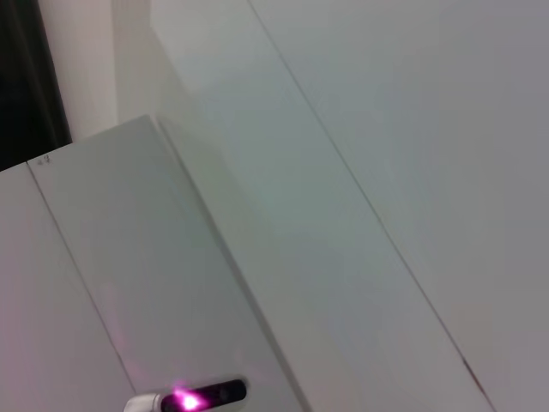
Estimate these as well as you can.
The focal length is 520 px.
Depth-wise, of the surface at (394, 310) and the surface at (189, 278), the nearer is the surface at (394, 310).
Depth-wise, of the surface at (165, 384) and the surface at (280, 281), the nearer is the surface at (280, 281).
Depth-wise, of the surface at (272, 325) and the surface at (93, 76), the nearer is the surface at (272, 325).
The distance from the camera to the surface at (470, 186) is 0.48 m.
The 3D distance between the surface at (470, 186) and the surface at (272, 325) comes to 0.89 m.
